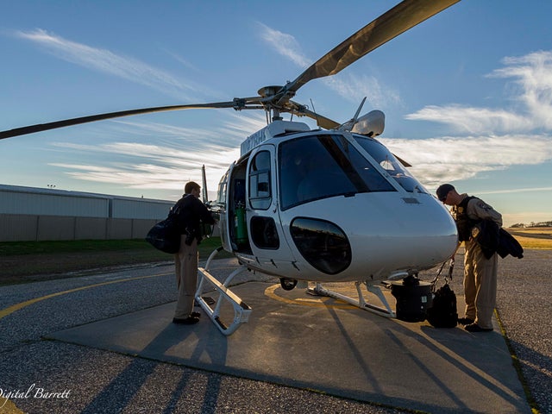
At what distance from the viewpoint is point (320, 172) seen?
413cm

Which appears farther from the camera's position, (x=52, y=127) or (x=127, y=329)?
(x=52, y=127)

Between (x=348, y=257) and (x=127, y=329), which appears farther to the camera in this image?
(x=127, y=329)

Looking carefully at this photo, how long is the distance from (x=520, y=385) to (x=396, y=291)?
1.50m

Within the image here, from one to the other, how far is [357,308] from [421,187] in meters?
2.88

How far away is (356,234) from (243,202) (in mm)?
2119

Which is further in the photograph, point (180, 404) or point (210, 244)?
point (210, 244)

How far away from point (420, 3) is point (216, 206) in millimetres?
4843

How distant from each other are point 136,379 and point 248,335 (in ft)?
5.27

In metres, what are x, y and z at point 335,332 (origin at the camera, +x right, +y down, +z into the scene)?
(0.78, 1.66, 5.05)

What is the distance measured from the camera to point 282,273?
4.39 meters

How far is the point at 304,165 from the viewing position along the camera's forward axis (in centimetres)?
428

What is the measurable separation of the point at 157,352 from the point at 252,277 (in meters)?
6.07

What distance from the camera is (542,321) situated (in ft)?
18.7

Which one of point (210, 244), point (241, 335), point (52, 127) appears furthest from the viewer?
point (210, 244)

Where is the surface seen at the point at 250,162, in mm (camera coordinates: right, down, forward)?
(-330, -581, 5002)

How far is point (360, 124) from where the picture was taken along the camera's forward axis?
506 cm

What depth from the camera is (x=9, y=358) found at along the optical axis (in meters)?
4.17

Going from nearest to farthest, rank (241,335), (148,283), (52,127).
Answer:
(241,335)
(52,127)
(148,283)

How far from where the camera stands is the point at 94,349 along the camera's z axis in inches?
173

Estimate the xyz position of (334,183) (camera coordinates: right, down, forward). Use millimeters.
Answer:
(606, -248, 3971)

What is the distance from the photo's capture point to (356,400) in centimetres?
312

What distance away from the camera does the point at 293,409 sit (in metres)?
3.00
